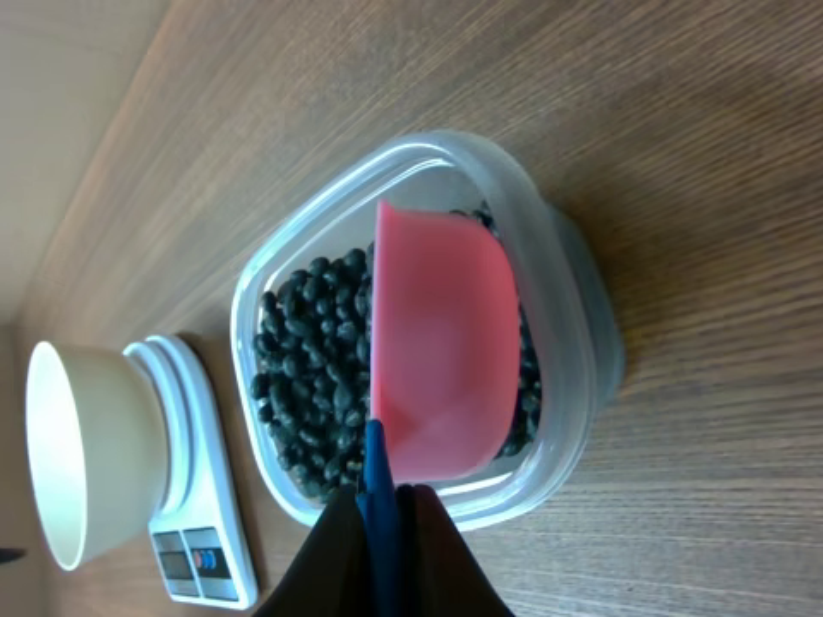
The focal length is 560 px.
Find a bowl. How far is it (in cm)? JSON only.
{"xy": [95, 425], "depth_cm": 35.9}
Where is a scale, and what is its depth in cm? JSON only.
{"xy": [206, 566], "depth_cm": 42.0}
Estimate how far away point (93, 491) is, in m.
0.352
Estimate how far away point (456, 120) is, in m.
0.245
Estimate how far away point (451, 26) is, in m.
0.244
